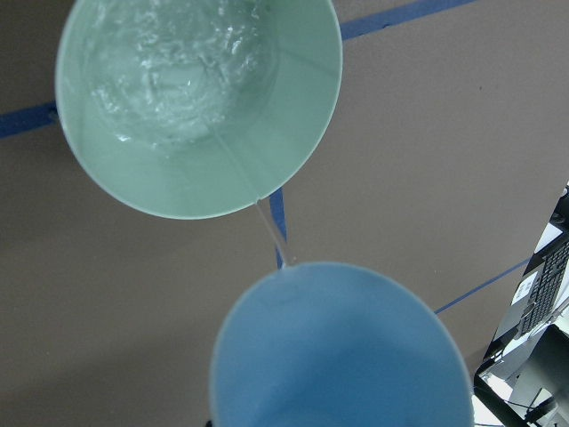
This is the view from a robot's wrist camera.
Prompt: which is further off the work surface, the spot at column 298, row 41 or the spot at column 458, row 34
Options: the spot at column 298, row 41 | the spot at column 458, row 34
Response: the spot at column 298, row 41

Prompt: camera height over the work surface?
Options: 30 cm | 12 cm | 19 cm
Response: 19 cm

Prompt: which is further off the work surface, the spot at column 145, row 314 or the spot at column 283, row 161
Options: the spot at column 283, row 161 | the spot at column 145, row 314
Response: the spot at column 283, row 161

